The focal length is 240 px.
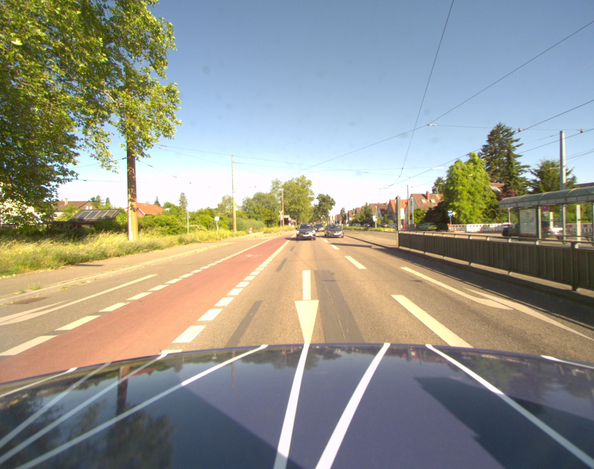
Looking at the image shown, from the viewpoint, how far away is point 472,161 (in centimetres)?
3796

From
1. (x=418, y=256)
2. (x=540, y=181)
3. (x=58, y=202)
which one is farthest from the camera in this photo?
(x=540, y=181)

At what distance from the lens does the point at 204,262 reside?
1134 cm

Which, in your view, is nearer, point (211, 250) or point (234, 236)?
point (211, 250)

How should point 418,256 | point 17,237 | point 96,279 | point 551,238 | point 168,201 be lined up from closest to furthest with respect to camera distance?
point 96,279 < point 418,256 < point 551,238 < point 17,237 < point 168,201

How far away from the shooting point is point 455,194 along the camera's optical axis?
120 ft

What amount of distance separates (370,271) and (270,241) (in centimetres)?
1544

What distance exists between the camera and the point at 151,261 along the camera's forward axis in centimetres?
1141

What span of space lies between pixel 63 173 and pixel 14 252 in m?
3.76

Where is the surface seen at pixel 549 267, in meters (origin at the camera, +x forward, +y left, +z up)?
(4.71, -5.23, -0.69)

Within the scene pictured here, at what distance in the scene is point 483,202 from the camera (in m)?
36.5

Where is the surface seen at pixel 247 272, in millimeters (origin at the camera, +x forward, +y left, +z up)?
(8561, 1755, -1348)

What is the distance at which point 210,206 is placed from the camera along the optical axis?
4047cm

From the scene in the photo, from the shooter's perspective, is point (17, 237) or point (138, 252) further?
point (17, 237)

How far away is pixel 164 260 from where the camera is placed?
1168 centimetres

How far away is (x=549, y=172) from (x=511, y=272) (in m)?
53.6

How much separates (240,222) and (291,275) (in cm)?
2921

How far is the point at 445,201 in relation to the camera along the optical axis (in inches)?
1510

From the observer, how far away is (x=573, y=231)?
47.0 ft

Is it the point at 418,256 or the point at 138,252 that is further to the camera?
the point at 138,252

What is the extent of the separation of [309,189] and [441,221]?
143 ft

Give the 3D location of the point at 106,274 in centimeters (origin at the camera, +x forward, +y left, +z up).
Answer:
(858, 658, -138)

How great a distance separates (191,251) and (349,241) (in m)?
12.0
